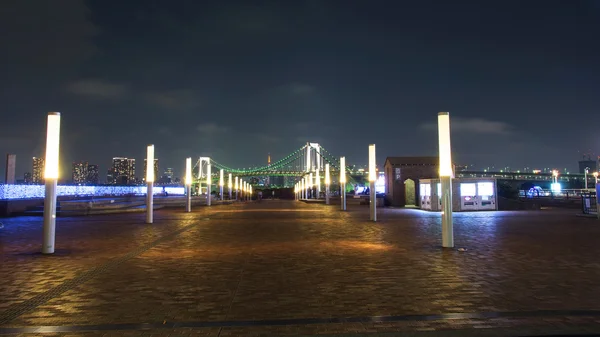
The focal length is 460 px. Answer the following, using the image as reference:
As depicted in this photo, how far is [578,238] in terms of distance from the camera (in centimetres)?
1202

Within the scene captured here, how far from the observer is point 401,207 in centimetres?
3378

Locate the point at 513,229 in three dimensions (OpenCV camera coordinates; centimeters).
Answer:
(690, 197, 1473)

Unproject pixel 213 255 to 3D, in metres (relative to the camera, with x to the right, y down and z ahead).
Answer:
(-1.80, 1.81, 9.47)

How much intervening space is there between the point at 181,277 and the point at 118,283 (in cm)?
93

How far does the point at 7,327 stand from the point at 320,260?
17.3 ft

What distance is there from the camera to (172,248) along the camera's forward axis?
10664mm

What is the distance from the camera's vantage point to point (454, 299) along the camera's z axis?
5.66 m

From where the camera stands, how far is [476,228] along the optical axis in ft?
50.2

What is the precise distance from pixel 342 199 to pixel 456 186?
7.06m

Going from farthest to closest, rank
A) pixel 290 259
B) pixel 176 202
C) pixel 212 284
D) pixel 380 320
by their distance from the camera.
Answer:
pixel 176 202, pixel 290 259, pixel 212 284, pixel 380 320

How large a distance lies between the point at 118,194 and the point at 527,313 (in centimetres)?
6081

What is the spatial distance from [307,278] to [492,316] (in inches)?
112

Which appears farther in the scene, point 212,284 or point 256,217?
point 256,217

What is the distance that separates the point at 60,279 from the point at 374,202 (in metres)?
14.1

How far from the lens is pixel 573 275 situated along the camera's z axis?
7.03m

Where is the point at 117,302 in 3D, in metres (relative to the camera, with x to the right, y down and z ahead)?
(-2.24, 1.64, 5.59)

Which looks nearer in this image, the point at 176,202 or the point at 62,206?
the point at 62,206

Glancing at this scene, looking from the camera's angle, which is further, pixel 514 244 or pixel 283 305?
pixel 514 244

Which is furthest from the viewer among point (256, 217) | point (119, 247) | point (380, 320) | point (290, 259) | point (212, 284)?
point (256, 217)

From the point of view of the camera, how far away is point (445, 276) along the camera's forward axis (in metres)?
7.09

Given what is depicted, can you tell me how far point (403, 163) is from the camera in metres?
35.2

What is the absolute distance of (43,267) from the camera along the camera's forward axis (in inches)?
317
